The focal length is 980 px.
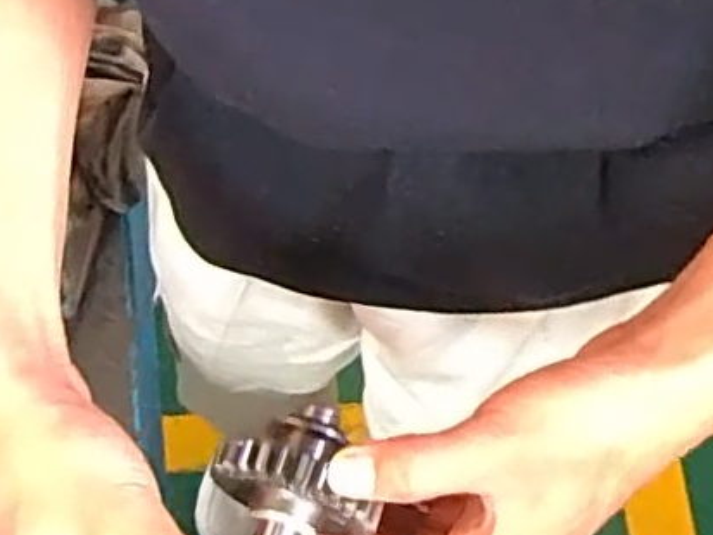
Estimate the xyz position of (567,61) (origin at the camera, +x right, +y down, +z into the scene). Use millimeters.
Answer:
(71, -71, 364)

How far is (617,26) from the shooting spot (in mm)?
349

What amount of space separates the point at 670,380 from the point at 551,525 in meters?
0.062

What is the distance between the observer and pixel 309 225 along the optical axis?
483 mm

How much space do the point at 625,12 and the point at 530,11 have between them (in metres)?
0.030

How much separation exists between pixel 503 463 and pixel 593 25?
0.485 feet

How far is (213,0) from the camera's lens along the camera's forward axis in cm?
32.5

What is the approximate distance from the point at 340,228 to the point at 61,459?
20.6cm

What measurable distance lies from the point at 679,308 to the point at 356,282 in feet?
0.642

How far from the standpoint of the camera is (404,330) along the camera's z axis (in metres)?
0.582

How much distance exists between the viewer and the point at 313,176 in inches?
17.33

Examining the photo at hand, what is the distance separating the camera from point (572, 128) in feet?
1.307

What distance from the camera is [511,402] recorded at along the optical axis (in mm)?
335

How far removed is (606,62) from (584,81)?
12 millimetres

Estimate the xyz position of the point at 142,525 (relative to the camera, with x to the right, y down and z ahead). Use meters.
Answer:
(-0.068, 0.083, 0.304)

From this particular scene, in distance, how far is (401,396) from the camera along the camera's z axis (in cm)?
66.4

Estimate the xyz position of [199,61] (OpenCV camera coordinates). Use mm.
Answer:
(-57, -74, 352)

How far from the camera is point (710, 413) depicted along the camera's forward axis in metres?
0.341
